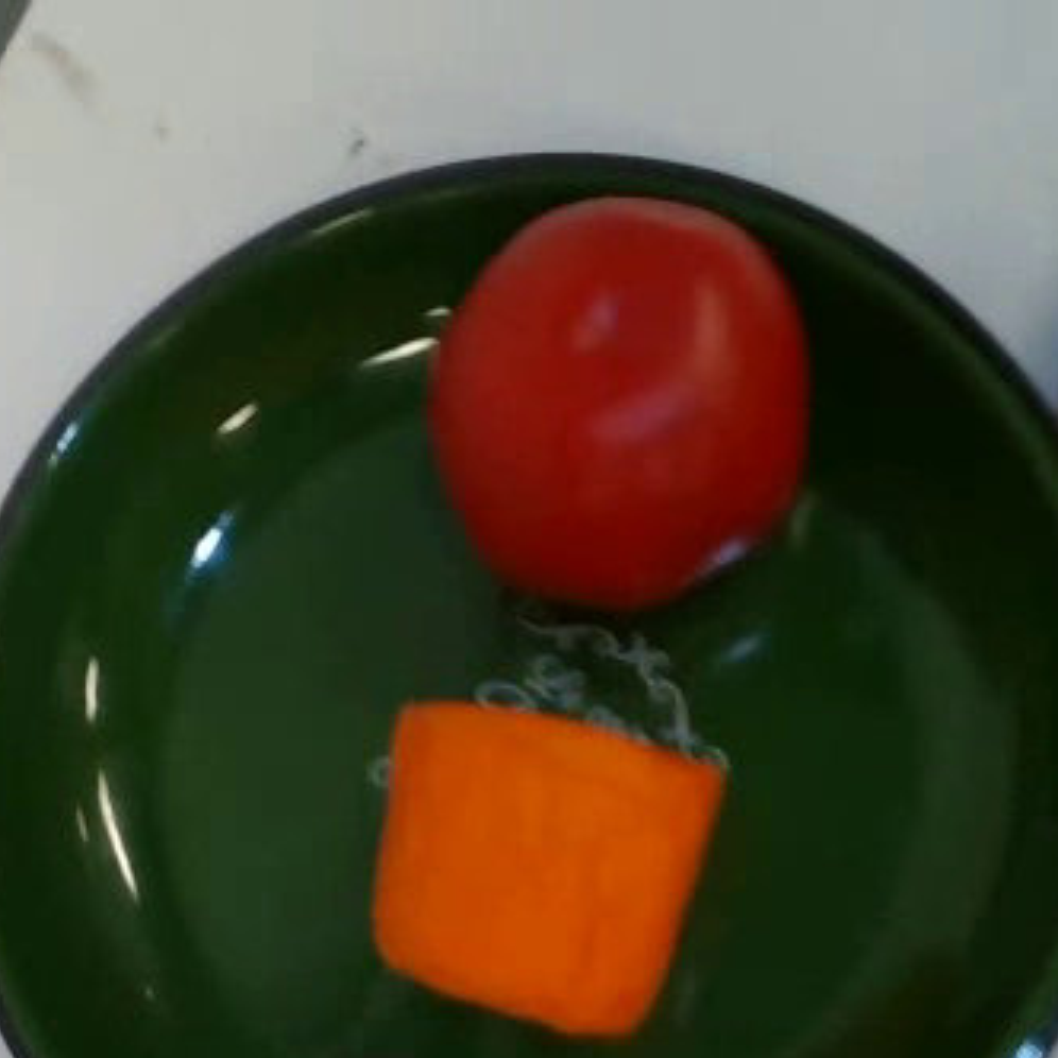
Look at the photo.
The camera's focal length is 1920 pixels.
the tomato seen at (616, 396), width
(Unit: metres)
About 0.067 m.
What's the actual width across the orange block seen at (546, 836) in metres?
About 0.054 m.
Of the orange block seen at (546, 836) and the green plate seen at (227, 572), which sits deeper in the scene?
The green plate.
